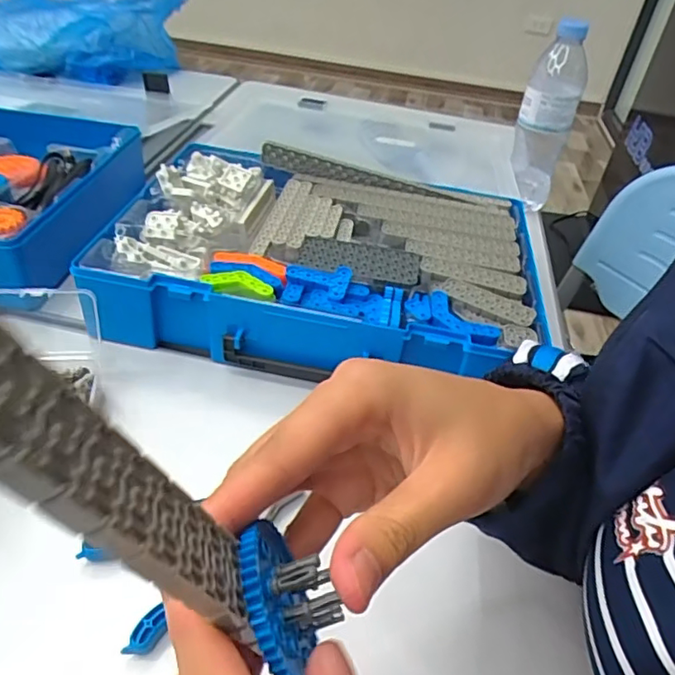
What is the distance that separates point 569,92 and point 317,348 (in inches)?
17.06

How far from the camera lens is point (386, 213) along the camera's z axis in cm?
55.0

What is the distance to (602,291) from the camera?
0.88 m

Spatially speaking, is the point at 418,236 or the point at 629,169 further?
the point at 629,169

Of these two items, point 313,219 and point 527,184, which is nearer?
point 313,219

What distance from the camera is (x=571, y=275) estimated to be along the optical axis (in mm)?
893

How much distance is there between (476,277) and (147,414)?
0.28 m

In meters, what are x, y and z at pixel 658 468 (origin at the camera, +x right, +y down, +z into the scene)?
(0.124, 0.051, 0.222)

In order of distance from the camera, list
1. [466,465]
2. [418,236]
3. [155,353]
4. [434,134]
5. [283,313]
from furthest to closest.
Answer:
[434,134] → [418,236] → [155,353] → [283,313] → [466,465]

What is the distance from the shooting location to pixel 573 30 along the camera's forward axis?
603mm

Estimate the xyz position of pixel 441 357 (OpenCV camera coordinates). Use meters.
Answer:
(0.076, 0.015, 0.416)

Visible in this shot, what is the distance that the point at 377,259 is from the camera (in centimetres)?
48.4

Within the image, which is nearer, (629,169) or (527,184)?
(527,184)

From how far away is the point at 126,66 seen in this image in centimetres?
91.3

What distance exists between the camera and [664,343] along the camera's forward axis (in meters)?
0.23

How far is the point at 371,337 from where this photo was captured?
1.349 feet

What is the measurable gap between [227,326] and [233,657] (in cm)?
32.1

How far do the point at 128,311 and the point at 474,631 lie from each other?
32.5 cm

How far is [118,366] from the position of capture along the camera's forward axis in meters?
0.44

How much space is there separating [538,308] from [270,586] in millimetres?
350

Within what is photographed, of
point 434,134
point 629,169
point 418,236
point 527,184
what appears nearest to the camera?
point 418,236

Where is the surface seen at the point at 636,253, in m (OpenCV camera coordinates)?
(0.425, -0.119, 0.812)

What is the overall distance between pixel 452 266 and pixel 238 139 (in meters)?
0.45
